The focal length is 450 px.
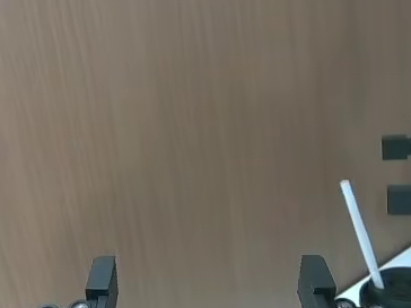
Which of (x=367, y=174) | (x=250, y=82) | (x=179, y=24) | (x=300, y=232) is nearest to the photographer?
(x=179, y=24)

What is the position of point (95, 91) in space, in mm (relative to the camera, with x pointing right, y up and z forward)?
(-91, 51, 366)

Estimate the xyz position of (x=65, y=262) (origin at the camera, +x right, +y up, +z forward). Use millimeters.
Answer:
(-116, -90, 360)

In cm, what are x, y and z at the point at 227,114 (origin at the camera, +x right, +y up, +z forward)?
(2.2, 4.0, 46.2)

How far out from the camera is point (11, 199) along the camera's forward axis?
1.076 ft

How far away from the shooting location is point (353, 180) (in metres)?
0.622

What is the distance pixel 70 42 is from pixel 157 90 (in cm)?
8.9

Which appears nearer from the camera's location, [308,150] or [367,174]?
[308,150]

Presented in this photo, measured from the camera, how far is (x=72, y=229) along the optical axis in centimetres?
36.1

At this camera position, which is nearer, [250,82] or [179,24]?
[179,24]

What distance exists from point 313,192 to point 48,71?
0.358m

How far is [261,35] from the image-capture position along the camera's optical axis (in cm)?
48.4

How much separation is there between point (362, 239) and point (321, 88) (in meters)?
0.226

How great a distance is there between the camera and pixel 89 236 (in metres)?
0.372

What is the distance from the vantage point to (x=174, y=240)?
0.431 metres

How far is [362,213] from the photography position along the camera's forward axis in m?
0.642

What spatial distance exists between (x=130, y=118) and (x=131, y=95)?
20 millimetres

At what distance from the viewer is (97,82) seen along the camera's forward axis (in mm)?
366

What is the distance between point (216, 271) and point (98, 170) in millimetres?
180

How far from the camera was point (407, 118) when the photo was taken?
0.703 meters

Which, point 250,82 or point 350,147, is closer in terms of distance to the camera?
point 250,82

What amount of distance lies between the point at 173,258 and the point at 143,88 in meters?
0.167

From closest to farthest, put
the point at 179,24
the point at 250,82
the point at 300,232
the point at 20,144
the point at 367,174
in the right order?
the point at 20,144 < the point at 179,24 < the point at 250,82 < the point at 300,232 < the point at 367,174
